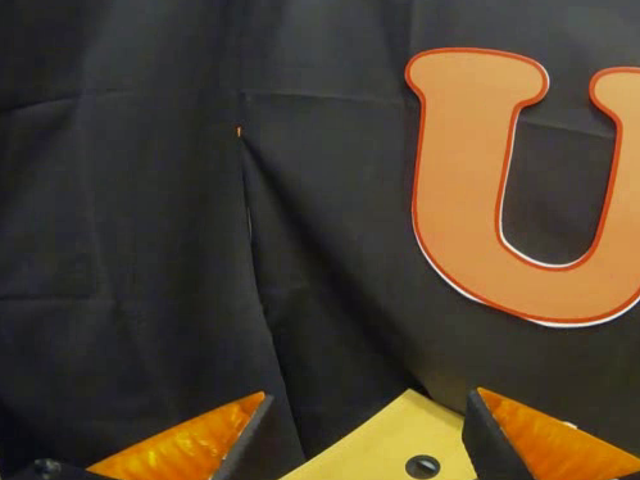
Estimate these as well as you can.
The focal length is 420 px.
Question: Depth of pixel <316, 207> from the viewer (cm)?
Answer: Looks like 55.2 cm.

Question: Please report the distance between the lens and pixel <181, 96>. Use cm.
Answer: Maybe 55.5 cm.

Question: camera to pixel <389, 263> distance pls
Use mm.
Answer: Roughly 489 mm from the viewpoint.

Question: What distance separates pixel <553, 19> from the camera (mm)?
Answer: About 271 mm.

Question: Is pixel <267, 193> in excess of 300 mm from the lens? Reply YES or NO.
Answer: YES

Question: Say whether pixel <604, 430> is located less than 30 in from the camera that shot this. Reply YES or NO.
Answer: YES

